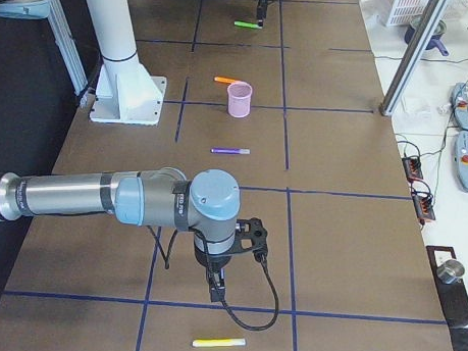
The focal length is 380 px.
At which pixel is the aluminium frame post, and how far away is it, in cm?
(387, 107), 141.1 cm
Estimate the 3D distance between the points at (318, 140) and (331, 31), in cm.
72.3
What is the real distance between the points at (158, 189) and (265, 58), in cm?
125.7
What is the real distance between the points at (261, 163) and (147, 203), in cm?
78.2
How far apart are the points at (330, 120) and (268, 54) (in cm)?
46.3
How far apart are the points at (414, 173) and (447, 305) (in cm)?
51.0
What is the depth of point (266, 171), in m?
1.282
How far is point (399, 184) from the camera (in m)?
1.256
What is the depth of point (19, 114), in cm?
120.5
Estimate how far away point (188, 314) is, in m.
1.003
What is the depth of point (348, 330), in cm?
98.0
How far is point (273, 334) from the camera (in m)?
0.975
